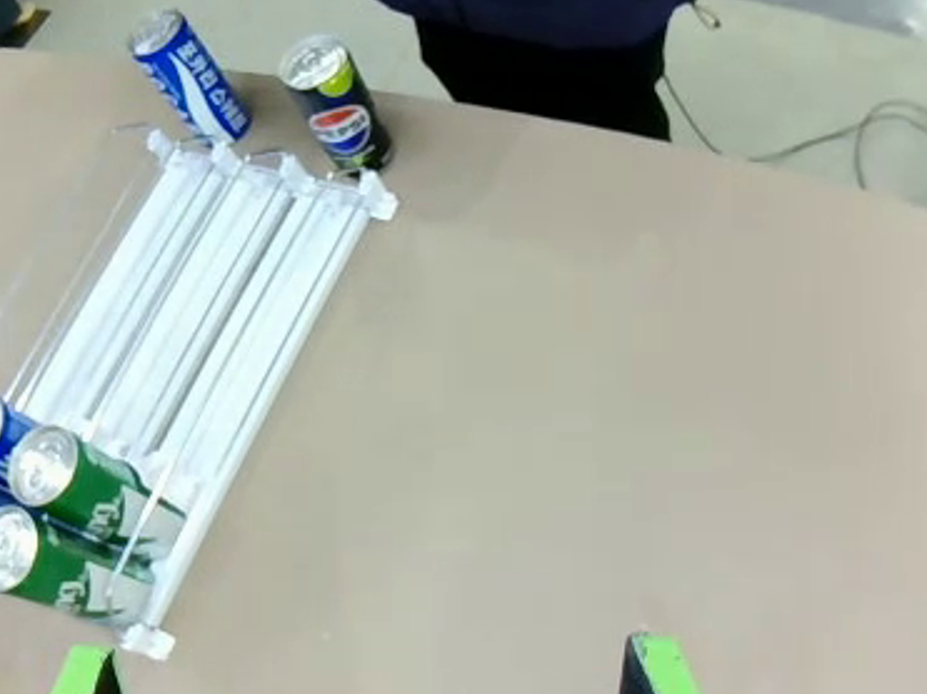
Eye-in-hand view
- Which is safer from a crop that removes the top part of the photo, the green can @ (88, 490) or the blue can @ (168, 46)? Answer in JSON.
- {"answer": "the green can"}
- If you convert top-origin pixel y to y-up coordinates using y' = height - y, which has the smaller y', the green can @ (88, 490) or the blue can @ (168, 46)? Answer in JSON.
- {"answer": "the green can"}
